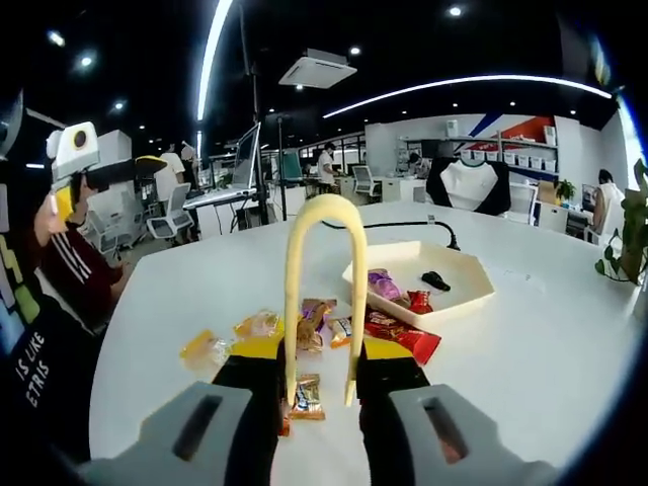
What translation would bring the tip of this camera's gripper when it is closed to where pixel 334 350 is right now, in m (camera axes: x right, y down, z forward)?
(0.002, 0.049, 0.055)

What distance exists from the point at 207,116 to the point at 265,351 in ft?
17.61

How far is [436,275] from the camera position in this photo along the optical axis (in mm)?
267

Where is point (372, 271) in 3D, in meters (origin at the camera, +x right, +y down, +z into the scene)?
(0.073, 0.044, 0.296)

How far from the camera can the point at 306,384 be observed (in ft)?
0.46

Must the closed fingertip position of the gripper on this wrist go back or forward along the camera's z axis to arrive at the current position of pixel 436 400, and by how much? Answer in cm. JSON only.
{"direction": "back", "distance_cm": 8.3}

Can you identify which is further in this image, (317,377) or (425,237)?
(425,237)

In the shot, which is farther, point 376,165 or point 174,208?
point 376,165

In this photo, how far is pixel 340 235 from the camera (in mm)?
534

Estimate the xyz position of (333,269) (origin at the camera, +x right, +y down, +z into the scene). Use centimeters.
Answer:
(2.1, 4.8, 35.2)

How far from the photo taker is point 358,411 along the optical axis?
0.383ft

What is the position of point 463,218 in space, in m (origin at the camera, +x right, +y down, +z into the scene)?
(0.523, -0.085, 0.654)

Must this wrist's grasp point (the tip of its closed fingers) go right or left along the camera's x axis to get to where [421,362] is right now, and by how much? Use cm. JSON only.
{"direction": "right", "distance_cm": 7.7}

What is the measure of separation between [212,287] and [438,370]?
32.9 centimetres

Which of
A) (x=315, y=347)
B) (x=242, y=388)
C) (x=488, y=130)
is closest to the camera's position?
(x=242, y=388)

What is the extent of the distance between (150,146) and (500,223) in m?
6.74

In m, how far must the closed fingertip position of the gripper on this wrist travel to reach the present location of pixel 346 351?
0.07

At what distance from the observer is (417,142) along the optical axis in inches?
186.42

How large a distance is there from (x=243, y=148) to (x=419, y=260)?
2.635 ft

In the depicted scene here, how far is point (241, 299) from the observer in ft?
0.90

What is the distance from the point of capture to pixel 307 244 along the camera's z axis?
0.48 m

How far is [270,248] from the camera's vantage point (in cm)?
46.9

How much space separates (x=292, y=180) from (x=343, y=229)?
4.631ft

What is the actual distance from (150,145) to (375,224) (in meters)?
6.38

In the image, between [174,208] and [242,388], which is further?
[174,208]

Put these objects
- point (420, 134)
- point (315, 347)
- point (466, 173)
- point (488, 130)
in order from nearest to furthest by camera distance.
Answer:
point (315, 347) → point (466, 173) → point (488, 130) → point (420, 134)

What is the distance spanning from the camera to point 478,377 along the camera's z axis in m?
0.12
